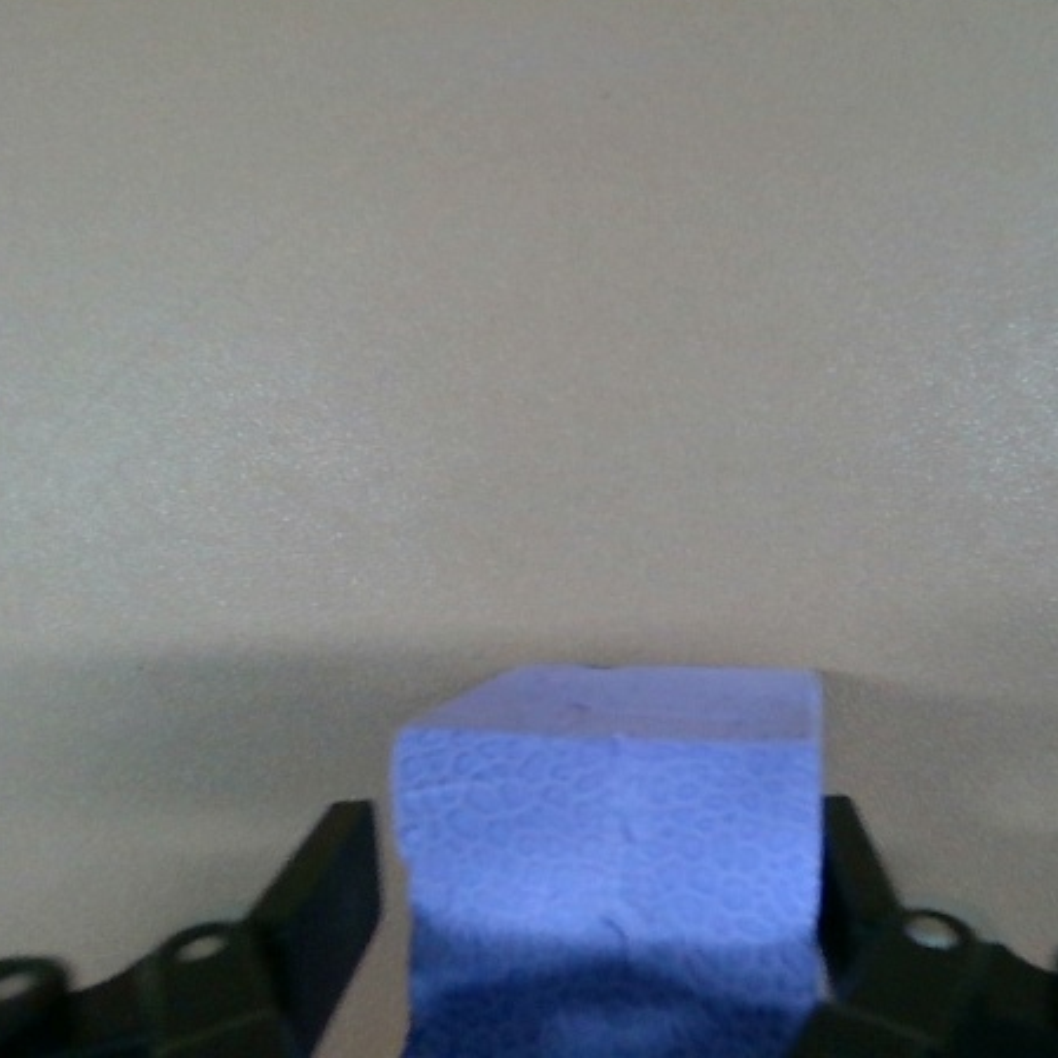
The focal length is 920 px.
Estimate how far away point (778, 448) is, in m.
0.18
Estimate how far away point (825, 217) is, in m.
0.18
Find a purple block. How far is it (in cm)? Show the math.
Pixel: (609, 828)
Opposite edges: (406, 861), (818, 861)
Span in the image = 818 − 406 = 412 px
Real span ≈ 5.7 cm
Depth = focal length × real span ÷ span in the image = 920 × 5.7 ÷ 412 = 12.7 cm
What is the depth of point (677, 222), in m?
0.19
